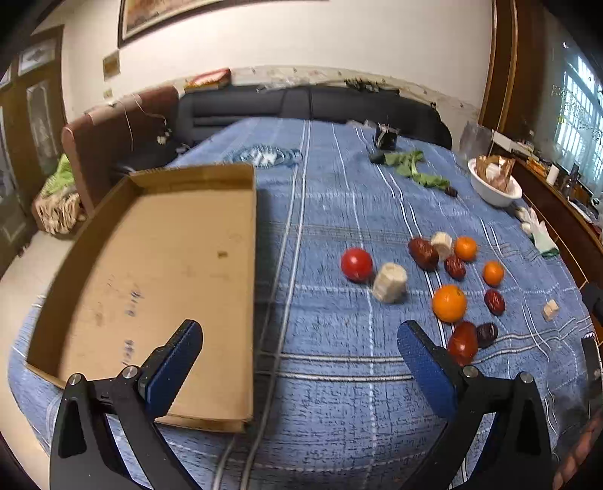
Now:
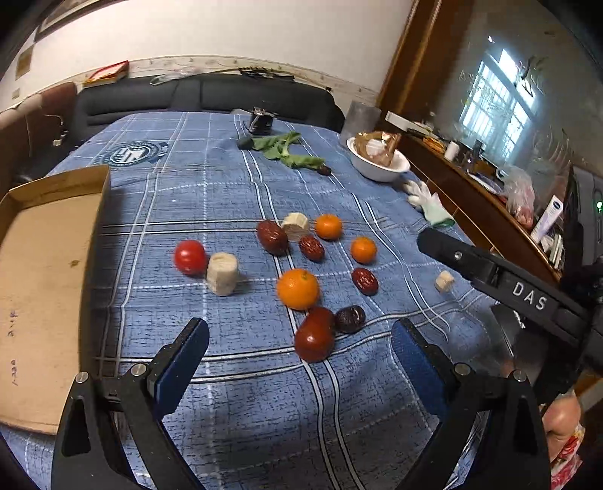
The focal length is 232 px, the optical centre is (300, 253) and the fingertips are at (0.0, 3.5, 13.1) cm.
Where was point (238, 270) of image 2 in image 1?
[405, 281]
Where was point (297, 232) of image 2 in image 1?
[443, 251]
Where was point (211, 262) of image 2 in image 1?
[385, 272]
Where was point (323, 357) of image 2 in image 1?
[468, 364]
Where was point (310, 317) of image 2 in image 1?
[460, 329]
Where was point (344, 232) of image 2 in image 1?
[476, 254]
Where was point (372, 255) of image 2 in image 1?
[500, 279]
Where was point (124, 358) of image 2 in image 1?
[286, 354]
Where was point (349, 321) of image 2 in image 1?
[486, 336]
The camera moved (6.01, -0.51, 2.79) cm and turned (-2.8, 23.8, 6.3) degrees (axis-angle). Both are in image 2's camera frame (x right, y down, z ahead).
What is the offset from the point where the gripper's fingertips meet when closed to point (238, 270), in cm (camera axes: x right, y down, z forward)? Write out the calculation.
In image 1: (405, 281)
Lens distortion: too large to triangulate
Estimated depth ≈ 18.1 cm
Right of the camera ≈ -5.0 cm
Down from the camera ≈ 1.3 cm
Offset = (right, down, depth) - fingertips = (-5.0, 1.3, 18.1) - (0.0, 3.5, 13.1) = (-5.0, -2.2, 5.0) cm
Would the fingertips close on that exact spot? no
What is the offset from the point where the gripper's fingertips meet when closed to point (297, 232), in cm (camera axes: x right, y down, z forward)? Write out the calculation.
In image 1: (443, 251)
Lens distortion: too large to triangulate
Estimated depth ≈ 25.1 cm
Right of the camera = (x - centre x) · depth / focal length = (297 - 300) · 25.1 / 232 = -0.3 cm
Down from the camera = (y - centre y) · depth / focal length = (232 - 253) · 25.1 / 232 = -2.3 cm
Offset = (right, down, depth) - fingertips = (-0.3, -2.3, 25.1) - (0.0, 3.5, 13.1) = (-0.3, -5.8, 12.0) cm
Would the fingertips close on that exact spot? no
